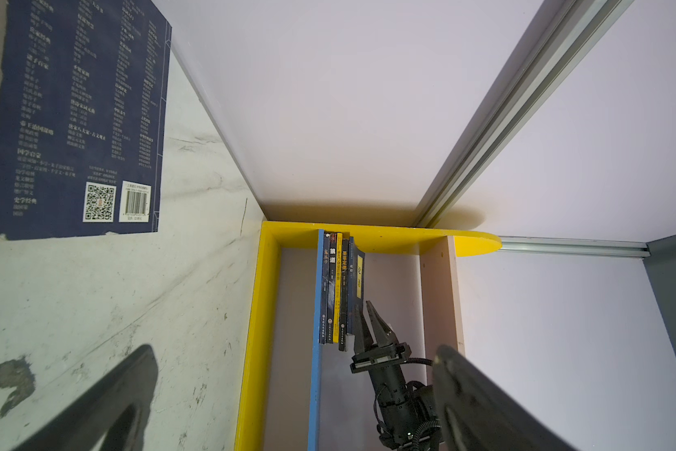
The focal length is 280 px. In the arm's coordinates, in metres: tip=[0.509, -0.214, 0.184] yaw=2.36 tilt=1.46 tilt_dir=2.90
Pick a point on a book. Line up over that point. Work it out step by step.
Book: pixel (67, 143)
Going straight down, the gripper lands: left of the image
Gap right in the image ~ 0.053 m
Gap up in the image ~ 0.092 m
Image right, in the arm's axes = (cos(yaw), sin(yaw)) = (cos(2.36), sin(2.36)) = (-0.710, 0.704)
Image up, in the arm's axes = (-sin(yaw), cos(yaw)) = (-0.704, -0.710)
Move = gap right * image right + gap up * image up = 0.053 * (-0.710, 0.704) + 0.092 * (-0.704, -0.710) = (-0.102, -0.028) m
New position = tip + move = (0.509, -0.214) + (-0.102, -0.028) = (0.407, -0.242) m
Distance to move = sqrt((-0.102)**2 + (-0.028)**2) = 0.106 m
Lined up before moving (within 0.02 m)? 0.106 >= 0.02, so no
